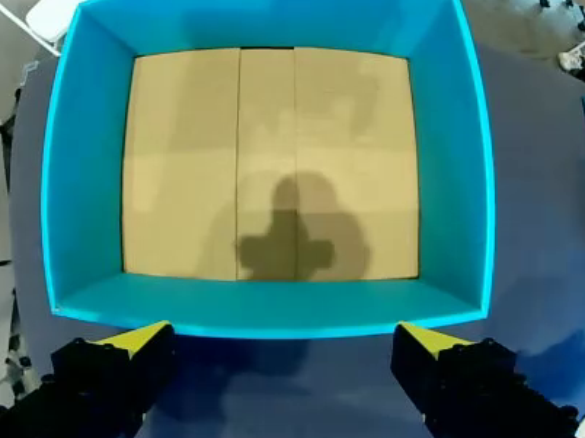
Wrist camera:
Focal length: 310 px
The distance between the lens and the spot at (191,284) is 310 mm.
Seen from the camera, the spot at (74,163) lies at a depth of 237 mm.
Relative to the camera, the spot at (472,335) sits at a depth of 355 mm.
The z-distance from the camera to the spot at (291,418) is 351 mm.
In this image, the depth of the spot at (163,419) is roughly 346 mm.
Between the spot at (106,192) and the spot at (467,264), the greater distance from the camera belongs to the spot at (106,192).
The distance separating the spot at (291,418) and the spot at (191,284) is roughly 229 mm.
